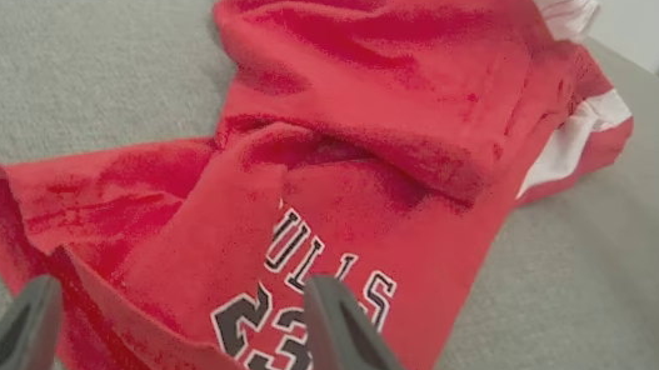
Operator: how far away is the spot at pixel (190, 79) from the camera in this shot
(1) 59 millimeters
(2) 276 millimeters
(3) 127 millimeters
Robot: (2)
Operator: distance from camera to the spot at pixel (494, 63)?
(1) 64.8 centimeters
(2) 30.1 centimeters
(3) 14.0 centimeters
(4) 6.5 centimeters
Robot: (2)
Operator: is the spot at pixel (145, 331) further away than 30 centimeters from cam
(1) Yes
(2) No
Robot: (2)
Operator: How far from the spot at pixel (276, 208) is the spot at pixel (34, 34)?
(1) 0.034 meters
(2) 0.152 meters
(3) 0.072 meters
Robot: (2)
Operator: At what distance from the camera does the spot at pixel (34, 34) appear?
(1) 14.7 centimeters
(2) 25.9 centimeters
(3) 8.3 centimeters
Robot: (2)
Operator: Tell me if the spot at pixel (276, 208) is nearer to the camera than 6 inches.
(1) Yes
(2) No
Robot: (2)
